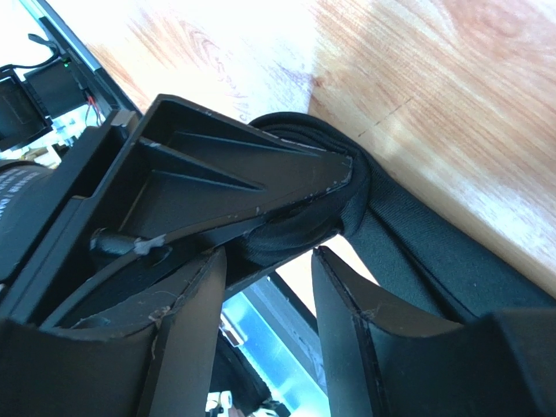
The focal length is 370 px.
The spot at 403,218 vs the spot at 533,241: is the first one farther from the camera? -> Yes
How far away from the viewer does the fabric at 310,222 sit? Use a full sentence. -> Relative to the camera, the fabric at 310,222 sits at a depth of 14.5 centimeters.
depth of the spot at 518,306
Use a full sentence. -> The z-distance from the camera to the spot at 518,306 is 12.5 centimeters.
how far away is the spot at 518,306 from the fabric at 310,222
Use a full sentence. -> The actual distance between the fabric at 310,222 and the spot at 518,306 is close to 7.5 centimeters.
Find the depth of the spot at 530,122. Use a full sentence. -> The spot at 530,122 appears at a camera distance of 9.3 centimeters.
The spot at 63,275 — depth? Use a full sentence. -> The z-distance from the camera to the spot at 63,275 is 10.6 centimeters.
Measure how far the spot at 530,122 and the spot at 63,275 are from each other. Use a full sentence. -> The segment joining the spot at 530,122 and the spot at 63,275 has a length of 13.1 centimeters.
How far apart are the spot at 403,218 and the spot at 533,241 in real space, point to point? Use a full sentence. -> Measured in 3D, the distance from the spot at 403,218 to the spot at 533,241 is 4.4 centimeters.
